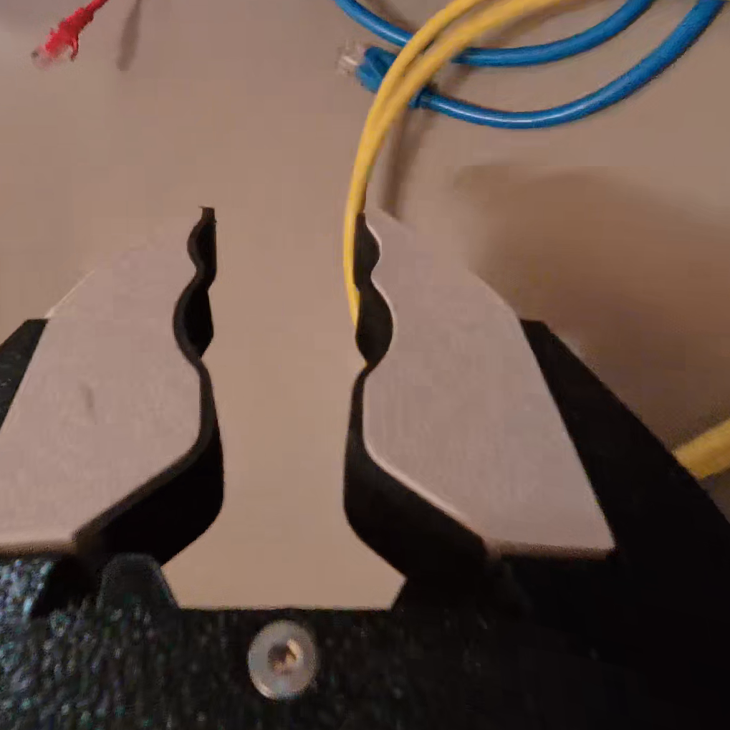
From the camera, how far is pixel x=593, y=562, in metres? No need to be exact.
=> 0.07
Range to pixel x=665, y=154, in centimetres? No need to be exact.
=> 19
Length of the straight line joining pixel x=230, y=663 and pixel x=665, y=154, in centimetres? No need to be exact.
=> 19
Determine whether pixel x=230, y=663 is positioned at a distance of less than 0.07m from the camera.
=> yes
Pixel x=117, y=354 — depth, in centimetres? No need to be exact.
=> 8
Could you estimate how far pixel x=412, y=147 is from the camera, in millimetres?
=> 222
